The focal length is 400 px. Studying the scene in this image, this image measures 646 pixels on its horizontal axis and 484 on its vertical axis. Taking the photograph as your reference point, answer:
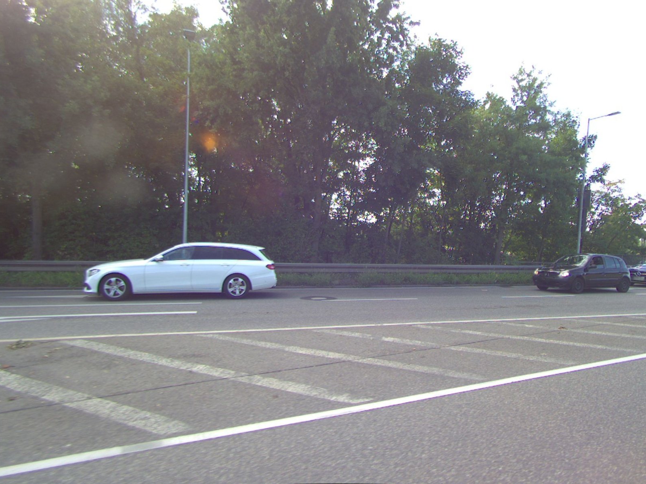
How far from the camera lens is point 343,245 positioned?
70.9ft

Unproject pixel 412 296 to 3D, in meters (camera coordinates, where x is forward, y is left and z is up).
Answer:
(11.02, -2.52, -1.47)

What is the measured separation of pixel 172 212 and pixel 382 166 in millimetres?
9065

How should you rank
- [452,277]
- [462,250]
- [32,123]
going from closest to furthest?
[32,123] < [452,277] < [462,250]

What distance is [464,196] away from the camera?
91.0 feet

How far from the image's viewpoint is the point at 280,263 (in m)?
11.2

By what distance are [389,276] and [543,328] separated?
8.31 m

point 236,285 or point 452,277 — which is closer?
point 236,285

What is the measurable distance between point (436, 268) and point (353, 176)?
24.3ft

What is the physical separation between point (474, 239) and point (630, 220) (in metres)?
11.3

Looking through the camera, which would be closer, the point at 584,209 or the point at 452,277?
the point at 452,277

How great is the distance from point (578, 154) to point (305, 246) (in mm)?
17474

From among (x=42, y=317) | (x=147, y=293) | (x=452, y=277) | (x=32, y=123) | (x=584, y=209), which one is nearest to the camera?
(x=42, y=317)

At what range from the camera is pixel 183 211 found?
53.0 feet

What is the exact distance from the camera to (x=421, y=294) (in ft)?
37.4

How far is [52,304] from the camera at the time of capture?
8820 mm

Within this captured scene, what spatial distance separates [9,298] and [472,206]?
73.3 feet

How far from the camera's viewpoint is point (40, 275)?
12.7 m

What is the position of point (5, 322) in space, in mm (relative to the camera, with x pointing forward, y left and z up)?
(7014, 5389, -1324)

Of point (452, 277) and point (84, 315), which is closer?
point (84, 315)

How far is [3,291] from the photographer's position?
10711mm

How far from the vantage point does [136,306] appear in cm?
862

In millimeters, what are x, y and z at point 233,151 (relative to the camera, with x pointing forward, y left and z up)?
(19664, 4350, 4251)
